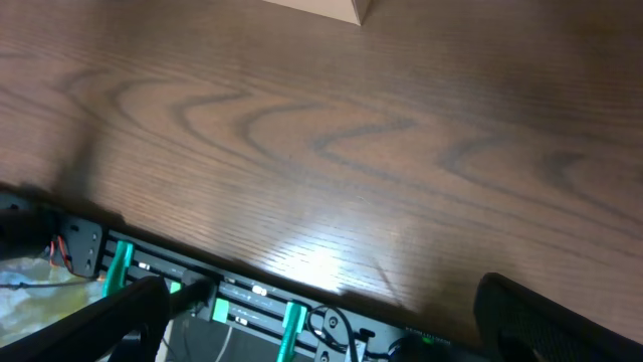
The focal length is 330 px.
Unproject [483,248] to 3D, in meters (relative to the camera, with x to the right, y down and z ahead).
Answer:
(0.164, 0.069, 0.321)

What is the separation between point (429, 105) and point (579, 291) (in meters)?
0.22

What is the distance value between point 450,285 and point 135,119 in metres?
0.44

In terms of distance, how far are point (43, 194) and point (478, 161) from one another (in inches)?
23.03

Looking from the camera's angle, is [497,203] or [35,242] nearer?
[497,203]

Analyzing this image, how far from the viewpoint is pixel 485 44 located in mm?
327

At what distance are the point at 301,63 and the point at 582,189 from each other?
0.31 meters

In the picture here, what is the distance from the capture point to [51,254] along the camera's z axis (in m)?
0.41

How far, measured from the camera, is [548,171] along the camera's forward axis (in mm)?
309

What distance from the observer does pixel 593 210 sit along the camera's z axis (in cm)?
29.8

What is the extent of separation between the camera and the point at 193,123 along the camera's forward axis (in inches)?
16.23

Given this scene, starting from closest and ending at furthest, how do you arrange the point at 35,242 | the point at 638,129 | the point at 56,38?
1. the point at 638,129
2. the point at 35,242
3. the point at 56,38

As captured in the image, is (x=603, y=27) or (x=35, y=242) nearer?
(x=603, y=27)

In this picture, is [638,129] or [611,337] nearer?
[611,337]

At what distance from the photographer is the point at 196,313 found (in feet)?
1.24

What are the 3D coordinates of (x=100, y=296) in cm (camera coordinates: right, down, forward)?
(-27.2, 14.6, 40.4)

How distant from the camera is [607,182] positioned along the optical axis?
0.30m

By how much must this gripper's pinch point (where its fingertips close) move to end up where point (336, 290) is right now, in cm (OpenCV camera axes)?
(1.9, 8.6, 26.3)

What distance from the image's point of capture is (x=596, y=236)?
11.70 inches

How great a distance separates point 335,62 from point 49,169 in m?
0.44

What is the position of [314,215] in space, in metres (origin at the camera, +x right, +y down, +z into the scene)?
(-0.004, 0.040, 0.367)

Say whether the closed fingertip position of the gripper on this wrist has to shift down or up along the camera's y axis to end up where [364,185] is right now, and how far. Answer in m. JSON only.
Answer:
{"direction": "up", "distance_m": 0.028}

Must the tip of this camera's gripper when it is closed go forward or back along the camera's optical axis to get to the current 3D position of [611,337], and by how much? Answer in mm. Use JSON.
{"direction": "back", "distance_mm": 34}

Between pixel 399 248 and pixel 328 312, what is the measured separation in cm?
9.8

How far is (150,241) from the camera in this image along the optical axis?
1.326 feet

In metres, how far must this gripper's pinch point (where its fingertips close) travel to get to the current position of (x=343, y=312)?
0.26

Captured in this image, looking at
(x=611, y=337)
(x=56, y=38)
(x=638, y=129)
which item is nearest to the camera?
(x=611, y=337)
